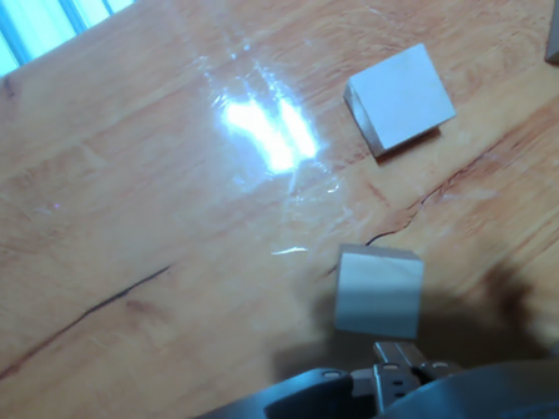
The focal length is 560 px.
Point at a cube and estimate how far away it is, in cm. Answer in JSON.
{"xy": [381, 272], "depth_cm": 34.1}
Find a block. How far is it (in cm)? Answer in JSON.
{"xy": [397, 99], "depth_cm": 33.7}
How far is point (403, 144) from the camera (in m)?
0.358
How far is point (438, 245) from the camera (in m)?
0.390
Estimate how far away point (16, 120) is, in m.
0.387
